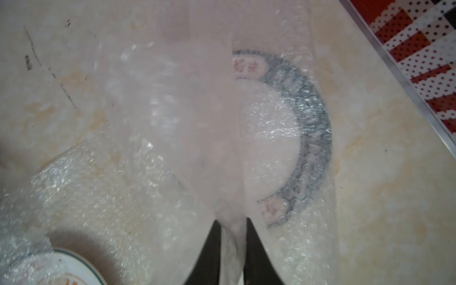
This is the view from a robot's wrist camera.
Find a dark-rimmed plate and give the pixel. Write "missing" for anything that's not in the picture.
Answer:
(311, 128)
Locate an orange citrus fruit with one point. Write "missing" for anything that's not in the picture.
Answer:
missing
